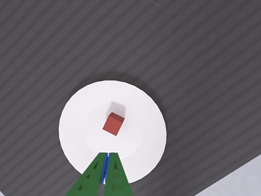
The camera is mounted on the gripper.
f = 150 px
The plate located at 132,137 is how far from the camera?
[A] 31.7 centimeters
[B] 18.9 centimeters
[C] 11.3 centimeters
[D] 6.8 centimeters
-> [A] 31.7 centimeters
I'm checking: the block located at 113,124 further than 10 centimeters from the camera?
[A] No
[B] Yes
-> [B] Yes
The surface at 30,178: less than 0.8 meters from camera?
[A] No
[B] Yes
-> [B] Yes
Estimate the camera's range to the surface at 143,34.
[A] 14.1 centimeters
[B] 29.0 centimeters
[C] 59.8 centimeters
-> [B] 29.0 centimeters
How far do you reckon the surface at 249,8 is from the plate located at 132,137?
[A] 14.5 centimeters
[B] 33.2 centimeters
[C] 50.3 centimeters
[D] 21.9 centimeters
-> [B] 33.2 centimeters
